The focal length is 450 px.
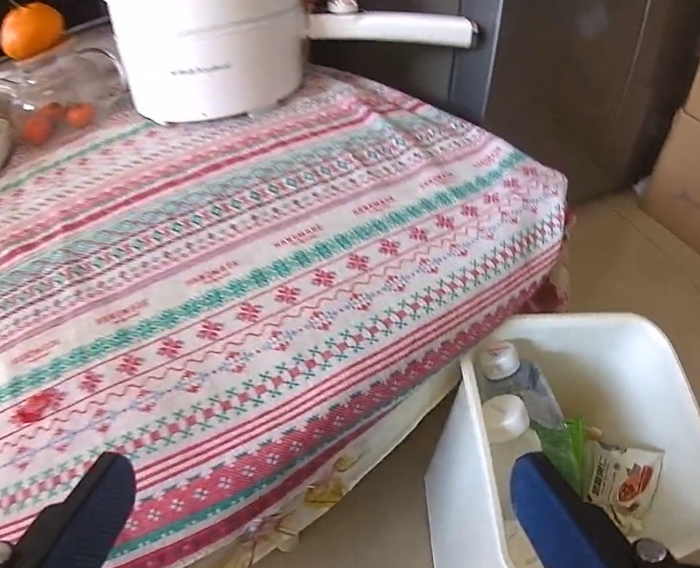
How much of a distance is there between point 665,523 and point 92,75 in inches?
31.62

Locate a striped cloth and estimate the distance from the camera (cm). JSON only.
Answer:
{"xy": [195, 282], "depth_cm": 30.7}

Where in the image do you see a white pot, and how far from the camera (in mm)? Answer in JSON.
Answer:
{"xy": [209, 54], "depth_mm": 398}

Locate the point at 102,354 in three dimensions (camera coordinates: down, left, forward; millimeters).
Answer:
(43, 161, 258)

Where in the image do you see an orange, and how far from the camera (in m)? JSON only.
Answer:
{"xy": [30, 29], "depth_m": 0.358}

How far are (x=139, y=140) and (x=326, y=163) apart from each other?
0.224 meters

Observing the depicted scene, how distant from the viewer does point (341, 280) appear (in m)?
0.310

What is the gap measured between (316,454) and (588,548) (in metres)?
0.198

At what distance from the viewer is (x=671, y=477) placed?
0.305m

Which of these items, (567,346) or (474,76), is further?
(474,76)

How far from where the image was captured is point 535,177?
381 millimetres

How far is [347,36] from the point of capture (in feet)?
1.557

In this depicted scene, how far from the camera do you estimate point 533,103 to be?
0.587 meters

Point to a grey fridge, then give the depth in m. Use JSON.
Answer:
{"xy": [559, 18], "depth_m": 0.494}

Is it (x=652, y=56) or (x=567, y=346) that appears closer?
(x=567, y=346)

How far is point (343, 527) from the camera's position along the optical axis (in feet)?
1.528

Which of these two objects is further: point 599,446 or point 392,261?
point 599,446

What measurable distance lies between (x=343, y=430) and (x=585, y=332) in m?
0.249

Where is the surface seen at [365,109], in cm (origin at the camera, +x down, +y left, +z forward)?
(-19.7, -1.9, 47.8)

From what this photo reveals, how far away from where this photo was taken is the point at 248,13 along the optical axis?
0.384 m

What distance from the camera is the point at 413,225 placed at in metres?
0.351

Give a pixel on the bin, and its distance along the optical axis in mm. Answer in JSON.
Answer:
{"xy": [650, 398], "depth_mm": 355}
